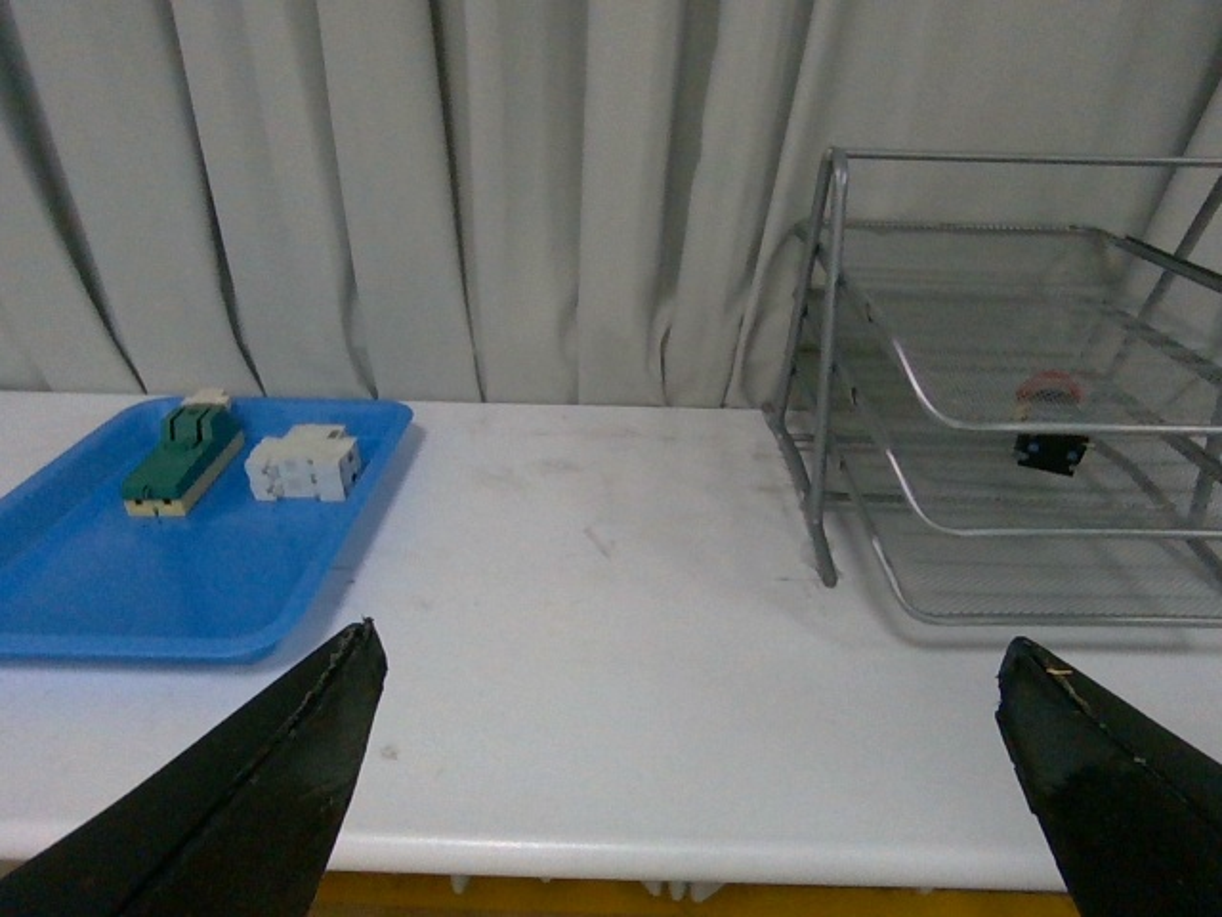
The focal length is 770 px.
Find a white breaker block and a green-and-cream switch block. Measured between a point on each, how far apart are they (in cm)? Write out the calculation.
White breaker block: at (306, 465), depth ≈ 59.0 cm
Green-and-cream switch block: at (180, 455), depth ≈ 60.3 cm
Offset in the image plane ≈ 10.7 cm
Depth offset = 60.3 - 59.0 = 1.3 cm
Distance = sqrt(offset in the image plane^2 + depth offset^2) = sqrt(10.7^2 + 1.3^2) = 10.8 cm
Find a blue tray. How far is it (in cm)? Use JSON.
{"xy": [191, 553], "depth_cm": 54.3}
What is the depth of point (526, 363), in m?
0.74
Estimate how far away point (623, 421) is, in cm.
73.7
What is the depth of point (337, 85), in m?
0.58
